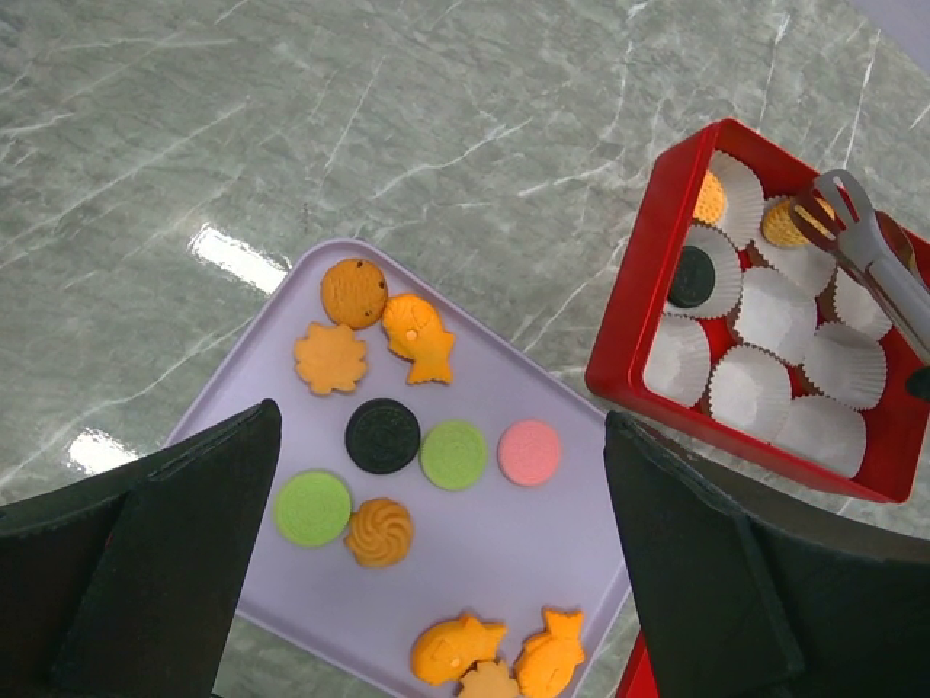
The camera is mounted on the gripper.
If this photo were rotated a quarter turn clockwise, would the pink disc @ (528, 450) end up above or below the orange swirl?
below
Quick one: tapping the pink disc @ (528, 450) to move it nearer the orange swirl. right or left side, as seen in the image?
right
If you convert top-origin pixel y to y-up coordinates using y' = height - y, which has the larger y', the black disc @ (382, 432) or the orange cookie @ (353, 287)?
the orange cookie
